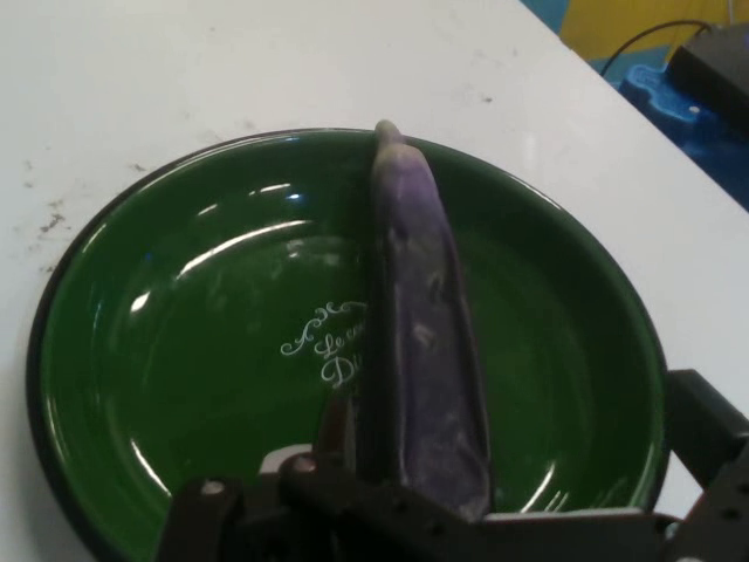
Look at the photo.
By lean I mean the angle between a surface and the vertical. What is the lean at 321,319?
around 89 degrees
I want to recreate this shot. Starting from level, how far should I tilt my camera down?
around 48 degrees
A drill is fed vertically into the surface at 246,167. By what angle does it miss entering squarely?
around 48 degrees
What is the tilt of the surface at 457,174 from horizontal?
around 44 degrees
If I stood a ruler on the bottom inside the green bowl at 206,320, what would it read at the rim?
around 3 centimetres
